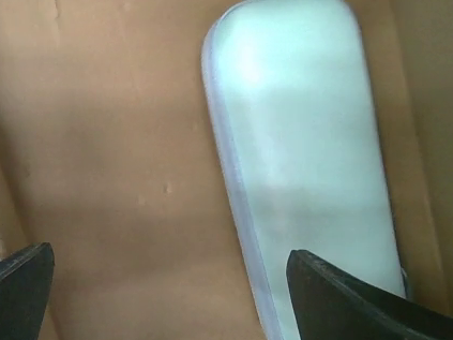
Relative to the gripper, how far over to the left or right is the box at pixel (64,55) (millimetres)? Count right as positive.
-50

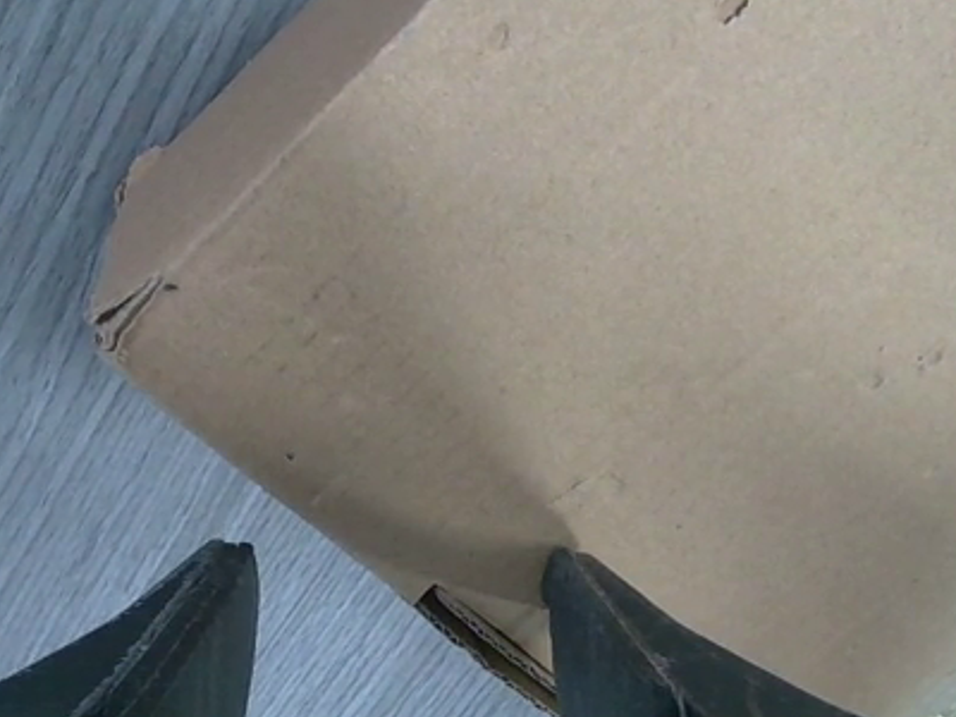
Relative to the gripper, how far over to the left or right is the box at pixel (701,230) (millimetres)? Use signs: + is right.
41

